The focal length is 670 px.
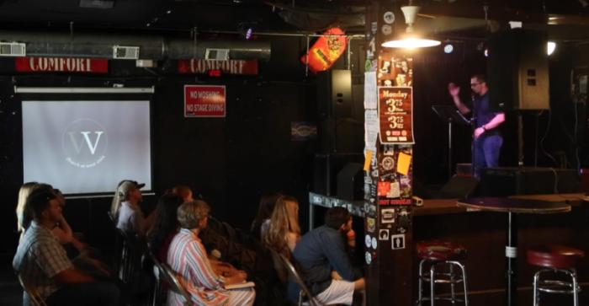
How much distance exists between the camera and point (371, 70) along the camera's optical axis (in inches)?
199

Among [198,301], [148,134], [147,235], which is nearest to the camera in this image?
[198,301]

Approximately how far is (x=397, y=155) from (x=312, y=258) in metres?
1.02

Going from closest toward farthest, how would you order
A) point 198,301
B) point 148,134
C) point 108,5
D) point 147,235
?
1. point 198,301
2. point 147,235
3. point 108,5
4. point 148,134

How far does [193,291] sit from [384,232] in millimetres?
1521

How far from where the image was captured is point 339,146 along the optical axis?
361 inches

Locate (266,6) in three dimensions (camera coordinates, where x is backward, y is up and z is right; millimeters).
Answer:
(-6949, 1515, -292)

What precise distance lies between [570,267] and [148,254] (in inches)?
117

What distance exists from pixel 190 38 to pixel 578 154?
5.28 metres

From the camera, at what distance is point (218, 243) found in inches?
227

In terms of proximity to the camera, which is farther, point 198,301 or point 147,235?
point 147,235

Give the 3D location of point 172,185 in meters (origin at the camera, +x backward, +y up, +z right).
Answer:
(-8.68, -0.41, -1.58)

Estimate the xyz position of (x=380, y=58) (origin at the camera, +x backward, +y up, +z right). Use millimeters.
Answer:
(-4969, 697, 638)

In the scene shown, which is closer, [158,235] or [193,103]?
[158,235]

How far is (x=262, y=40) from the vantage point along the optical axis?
8820 millimetres

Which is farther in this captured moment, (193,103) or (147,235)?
(193,103)

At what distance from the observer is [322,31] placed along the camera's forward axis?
28.0 ft

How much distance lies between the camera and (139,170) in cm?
851

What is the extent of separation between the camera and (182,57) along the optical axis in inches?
312

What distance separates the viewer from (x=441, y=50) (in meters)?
9.75

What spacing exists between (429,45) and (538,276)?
2.01 meters

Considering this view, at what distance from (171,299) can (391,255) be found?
5.51 ft

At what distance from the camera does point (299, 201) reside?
362 inches
